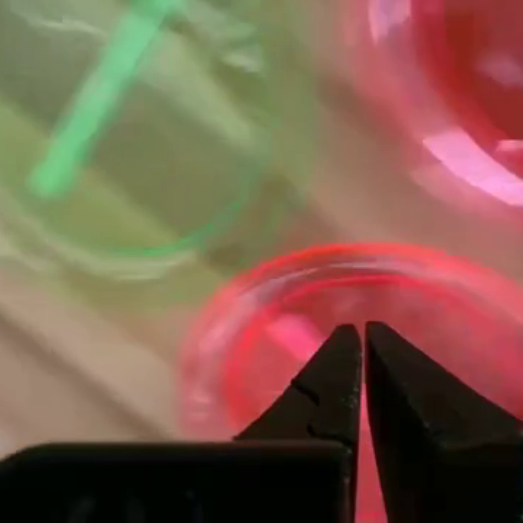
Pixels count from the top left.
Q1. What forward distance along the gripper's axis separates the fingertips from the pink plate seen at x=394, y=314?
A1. 6.3 centimeters

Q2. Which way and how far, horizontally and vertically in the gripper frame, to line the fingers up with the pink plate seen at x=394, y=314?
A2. right 1.8 centimeters / down 2.5 centimeters

